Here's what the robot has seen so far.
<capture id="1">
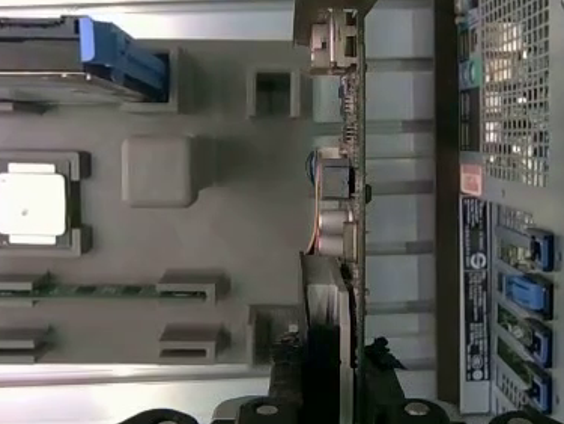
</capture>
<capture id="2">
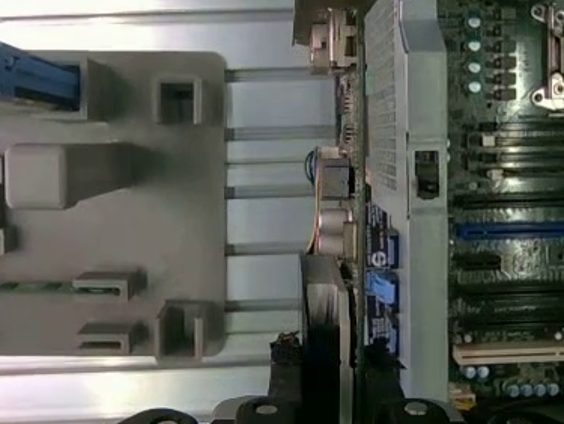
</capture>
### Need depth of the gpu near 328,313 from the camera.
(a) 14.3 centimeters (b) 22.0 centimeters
(a)

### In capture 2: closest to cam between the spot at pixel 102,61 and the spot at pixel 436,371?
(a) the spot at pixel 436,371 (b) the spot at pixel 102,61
(a)

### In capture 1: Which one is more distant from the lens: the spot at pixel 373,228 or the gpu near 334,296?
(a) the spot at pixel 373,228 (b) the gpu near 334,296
(a)

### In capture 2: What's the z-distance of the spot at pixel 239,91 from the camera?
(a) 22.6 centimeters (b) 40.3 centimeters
(b)

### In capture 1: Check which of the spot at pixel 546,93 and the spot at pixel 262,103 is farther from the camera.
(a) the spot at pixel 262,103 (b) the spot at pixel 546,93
(a)

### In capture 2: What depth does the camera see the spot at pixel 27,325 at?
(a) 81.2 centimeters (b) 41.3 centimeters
(b)

